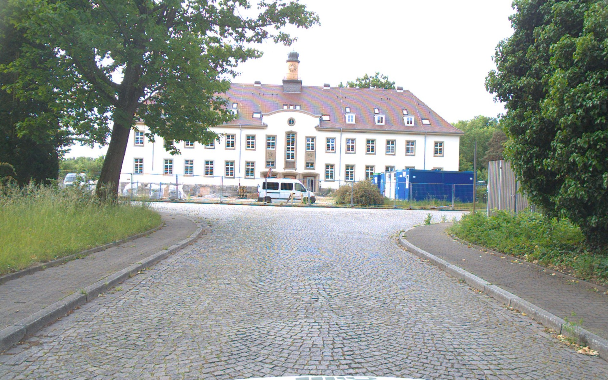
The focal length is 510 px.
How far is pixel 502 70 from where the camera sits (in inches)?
443

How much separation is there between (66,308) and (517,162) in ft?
29.9

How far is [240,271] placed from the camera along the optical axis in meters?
9.20

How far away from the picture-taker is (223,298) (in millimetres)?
7010

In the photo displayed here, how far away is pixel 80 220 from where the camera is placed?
11.8 metres

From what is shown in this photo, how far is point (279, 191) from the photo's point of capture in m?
46.7

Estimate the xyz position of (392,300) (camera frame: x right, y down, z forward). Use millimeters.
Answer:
(1179, 1518, 7180)

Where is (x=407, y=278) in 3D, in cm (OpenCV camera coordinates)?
(175, 155, 913)

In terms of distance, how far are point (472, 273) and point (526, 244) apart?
3193mm

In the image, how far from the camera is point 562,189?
9944 millimetres

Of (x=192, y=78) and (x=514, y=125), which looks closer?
(x=514, y=125)

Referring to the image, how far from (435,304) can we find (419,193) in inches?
1513

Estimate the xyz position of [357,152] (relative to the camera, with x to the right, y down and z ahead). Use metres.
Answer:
(7.12, -4.89, 75.60)

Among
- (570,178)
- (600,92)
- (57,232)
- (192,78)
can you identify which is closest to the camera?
(600,92)

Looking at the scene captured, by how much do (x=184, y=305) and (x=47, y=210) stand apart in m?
5.20

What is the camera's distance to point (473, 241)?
1425cm

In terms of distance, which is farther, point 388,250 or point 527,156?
point 388,250

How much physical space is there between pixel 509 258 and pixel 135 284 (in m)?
7.89

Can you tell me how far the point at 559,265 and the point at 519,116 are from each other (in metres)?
3.03

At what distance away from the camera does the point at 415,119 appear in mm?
77753

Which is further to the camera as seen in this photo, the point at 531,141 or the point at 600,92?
the point at 531,141

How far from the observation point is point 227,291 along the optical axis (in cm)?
740

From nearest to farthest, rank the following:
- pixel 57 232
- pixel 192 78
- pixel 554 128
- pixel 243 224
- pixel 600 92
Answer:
1. pixel 600 92
2. pixel 554 128
3. pixel 57 232
4. pixel 192 78
5. pixel 243 224
